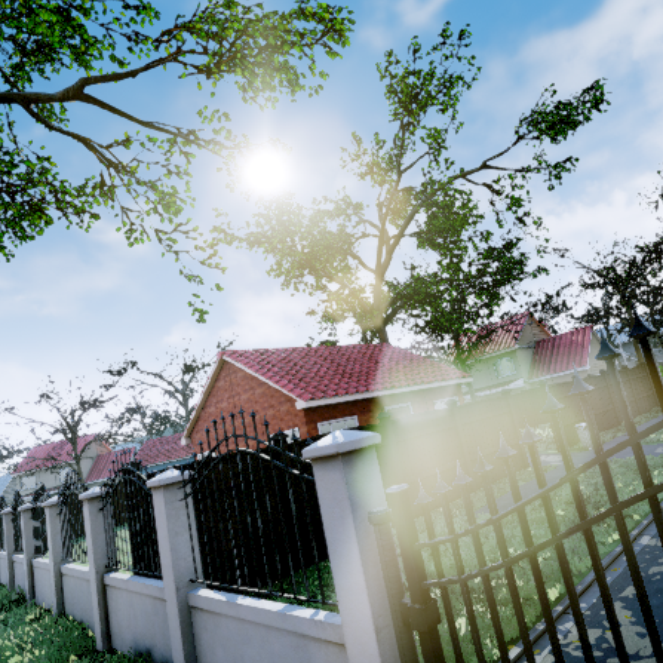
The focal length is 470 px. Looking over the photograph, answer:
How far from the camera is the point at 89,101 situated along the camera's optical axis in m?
17.7

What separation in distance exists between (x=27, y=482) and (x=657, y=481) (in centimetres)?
7332

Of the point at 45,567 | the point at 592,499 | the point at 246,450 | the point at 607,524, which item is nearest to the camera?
the point at 246,450

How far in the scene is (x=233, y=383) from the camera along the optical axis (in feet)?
71.5

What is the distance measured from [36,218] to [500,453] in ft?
89.5

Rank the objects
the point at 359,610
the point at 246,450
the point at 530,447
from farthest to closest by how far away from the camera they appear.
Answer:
the point at 246,450, the point at 359,610, the point at 530,447

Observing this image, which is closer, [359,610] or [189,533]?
[359,610]

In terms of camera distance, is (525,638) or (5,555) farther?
(5,555)

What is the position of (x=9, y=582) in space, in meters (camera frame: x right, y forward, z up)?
(-9.26, 14.96, -7.36)

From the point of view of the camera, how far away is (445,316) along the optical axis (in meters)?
31.4

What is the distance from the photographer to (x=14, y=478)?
70270 mm

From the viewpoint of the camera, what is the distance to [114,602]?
7.76 meters

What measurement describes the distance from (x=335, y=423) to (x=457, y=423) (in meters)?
6.54

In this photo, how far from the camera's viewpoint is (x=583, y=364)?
3566cm

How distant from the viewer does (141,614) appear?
6.85 m

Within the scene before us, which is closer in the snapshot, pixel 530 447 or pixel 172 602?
pixel 530 447

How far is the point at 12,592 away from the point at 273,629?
14102 mm

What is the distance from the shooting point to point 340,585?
133 inches

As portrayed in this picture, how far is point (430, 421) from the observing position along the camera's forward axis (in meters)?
12.4

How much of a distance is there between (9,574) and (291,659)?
14.8m

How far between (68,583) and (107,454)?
64332 mm

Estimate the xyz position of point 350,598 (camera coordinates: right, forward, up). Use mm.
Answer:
(155, 3283, -1861)

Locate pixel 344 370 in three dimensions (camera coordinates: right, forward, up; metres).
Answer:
(0.75, 21.49, -1.78)
